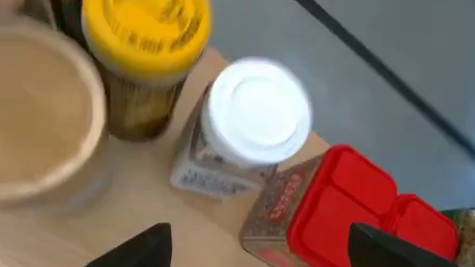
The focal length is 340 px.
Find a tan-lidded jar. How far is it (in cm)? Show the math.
Pixel: (3, 137)
Endpoints: (4, 20), (4, 206)
Apparent span = 206 - 20 = 186 px
True span ≈ 6.0 cm
Depth = focal length × true span / apparent span = 340 × 6.0 / 186 = 11.0 cm
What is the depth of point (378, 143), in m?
1.43
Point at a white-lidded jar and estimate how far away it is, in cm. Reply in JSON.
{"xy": [248, 128], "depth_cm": 13.6}
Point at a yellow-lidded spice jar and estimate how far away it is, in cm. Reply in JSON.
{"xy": [146, 33], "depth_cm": 12.6}
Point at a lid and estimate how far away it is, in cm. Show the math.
Pixel: (257, 110)
Endpoints: (203, 113), (310, 113)
Apparent span = 310 - 203 = 107 px
True span ≈ 4.6 cm
Depth = focal length × true span / apparent span = 340 × 4.6 / 107 = 14.6 cm
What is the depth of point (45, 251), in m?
0.20
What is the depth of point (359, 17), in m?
1.53
